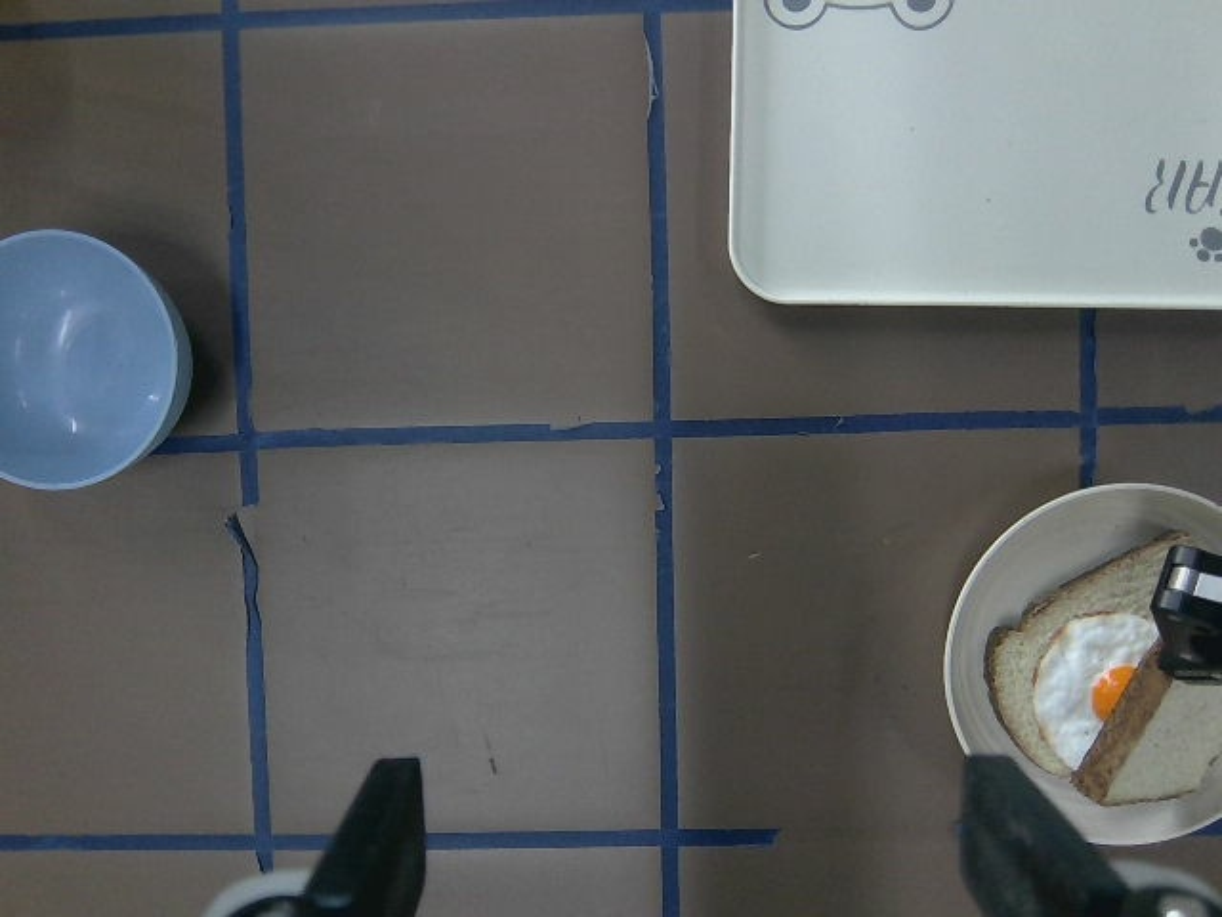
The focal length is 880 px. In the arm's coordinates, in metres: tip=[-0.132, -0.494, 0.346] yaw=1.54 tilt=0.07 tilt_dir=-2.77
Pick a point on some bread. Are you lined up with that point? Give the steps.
Bread: at (1121, 583)
Going straight down, the gripper lands at: (656, 537)
Gap right in the picture ≈ 0.255 m
Gap up in the picture ≈ -0.024 m
Picture right, in the arm's axes = (cos(yaw), sin(yaw)) = (cos(1.54), sin(1.54)) = (0.031, 1.000)
Picture up, in the arm's axes = (-sin(yaw), cos(yaw)) = (-1.000, 0.031)
Move = gap right × picture right + gap up × picture up = 0.255 × (0.031, 1.000) + (-0.024) × (-1.000, 0.031) = (0.032, 0.254) m
Goal = tip + move = (-0.132, -0.494) + (0.032, 0.254) = (-0.100, -0.240) m
Length of the move = √(0.032² + 0.254²) = 0.256 m
Lined up (within 0.02 m)? 0.256 ≥ 0.02, so no
